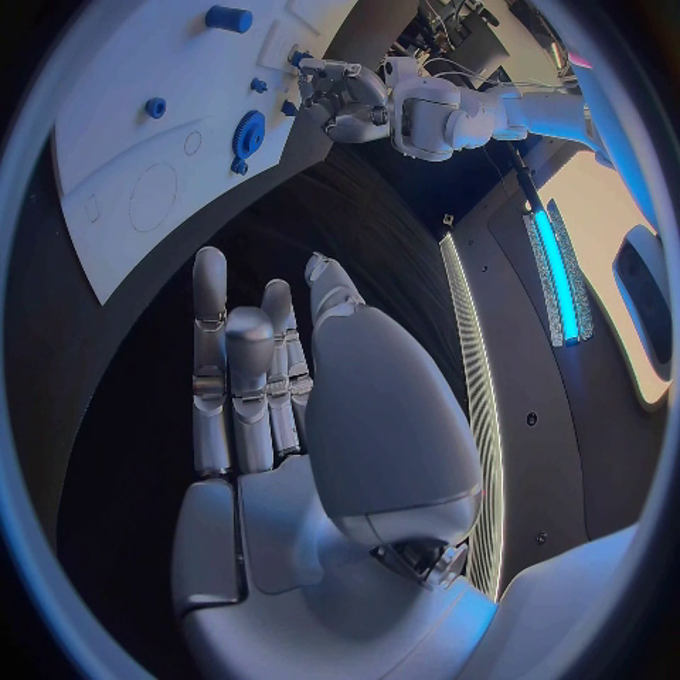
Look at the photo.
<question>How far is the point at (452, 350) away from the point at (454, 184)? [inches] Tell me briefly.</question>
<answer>Straight-line distance, the point at (452, 350) to the point at (454, 184): 79.9 inches.</answer>
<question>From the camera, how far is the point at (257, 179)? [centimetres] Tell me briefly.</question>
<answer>Looking through the camera, the point at (257, 179) is about 33.1 centimetres away.</answer>
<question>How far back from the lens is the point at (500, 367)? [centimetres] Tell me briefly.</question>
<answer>The camera is separated from the point at (500, 367) by 121.1 centimetres.</answer>
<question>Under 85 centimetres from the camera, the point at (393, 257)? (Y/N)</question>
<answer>N</answer>
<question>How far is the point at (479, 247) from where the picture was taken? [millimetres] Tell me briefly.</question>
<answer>The point at (479, 247) appears at a camera distance of 1879 millimetres.</answer>
